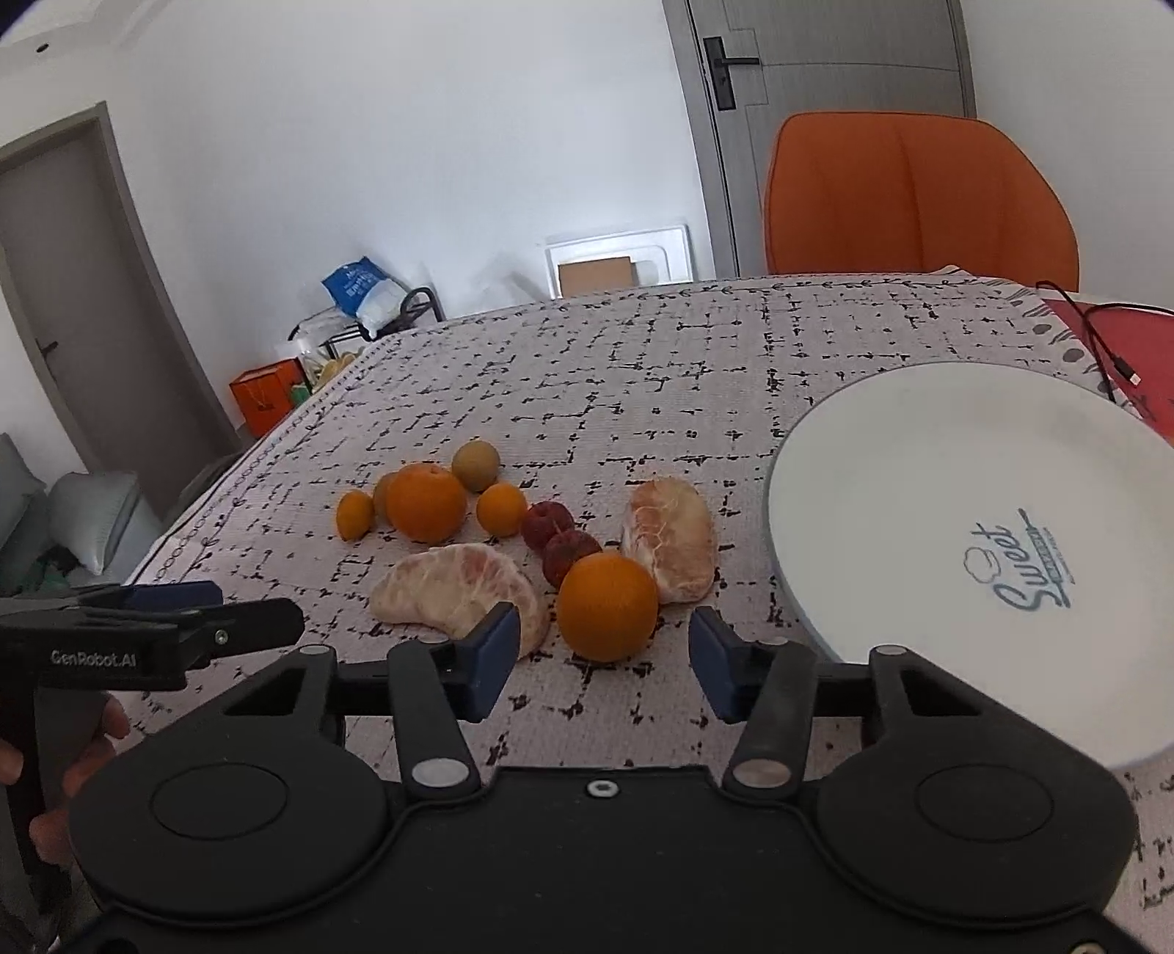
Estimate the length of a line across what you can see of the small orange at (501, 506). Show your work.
Physical size ≈ 2.5 cm
Endpoints: (491, 534), (511, 484)
Size in the image = sqrt((511 - 491)^2 + (534 - 484)^2) = 54 px
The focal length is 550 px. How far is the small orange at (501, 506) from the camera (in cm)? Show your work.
Depth = focal length * physical size / size in the image = 550 * 2.5 / 54 = 25.5 cm
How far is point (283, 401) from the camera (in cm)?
214.9
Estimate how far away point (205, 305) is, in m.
2.072
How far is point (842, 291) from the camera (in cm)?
41.0
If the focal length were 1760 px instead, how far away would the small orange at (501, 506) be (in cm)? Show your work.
Depth = focal length * physical size / size in the image = 1760 * 2.5 / 54 = 81.5 cm
